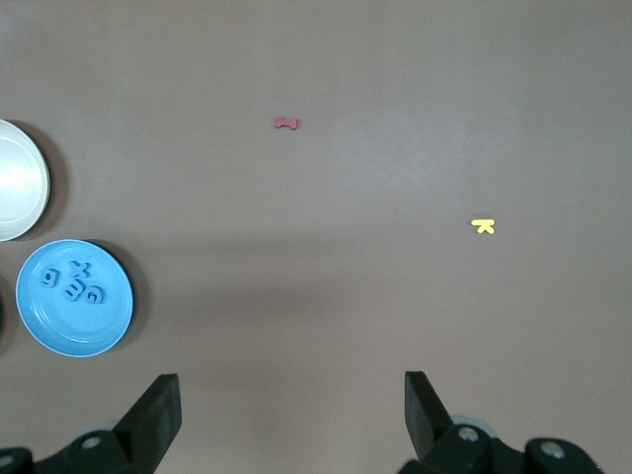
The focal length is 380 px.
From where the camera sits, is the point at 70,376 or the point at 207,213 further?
the point at 70,376

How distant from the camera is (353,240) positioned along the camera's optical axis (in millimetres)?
598

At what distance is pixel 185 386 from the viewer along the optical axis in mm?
649

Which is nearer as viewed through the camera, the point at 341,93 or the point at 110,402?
the point at 341,93

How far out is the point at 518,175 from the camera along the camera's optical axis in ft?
1.865

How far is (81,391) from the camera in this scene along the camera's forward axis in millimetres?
664

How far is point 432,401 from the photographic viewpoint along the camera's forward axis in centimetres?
12.2

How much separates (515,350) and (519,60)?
0.438m

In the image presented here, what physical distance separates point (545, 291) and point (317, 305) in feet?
1.165

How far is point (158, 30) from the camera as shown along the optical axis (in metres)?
0.578

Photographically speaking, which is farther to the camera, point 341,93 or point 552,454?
point 341,93

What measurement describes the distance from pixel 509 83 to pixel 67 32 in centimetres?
67.6

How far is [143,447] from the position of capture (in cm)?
11.7

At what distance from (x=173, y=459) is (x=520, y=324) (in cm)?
63.2

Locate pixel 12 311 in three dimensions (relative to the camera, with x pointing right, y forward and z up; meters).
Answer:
(-0.528, 0.654, -0.126)

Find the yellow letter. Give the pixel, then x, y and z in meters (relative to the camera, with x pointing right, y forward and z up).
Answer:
(481, 227), at (0.249, 0.580, 0.017)

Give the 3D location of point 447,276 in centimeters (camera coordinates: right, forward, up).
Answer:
(20.2, 59.4, -5.8)

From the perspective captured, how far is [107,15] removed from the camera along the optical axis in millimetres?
581
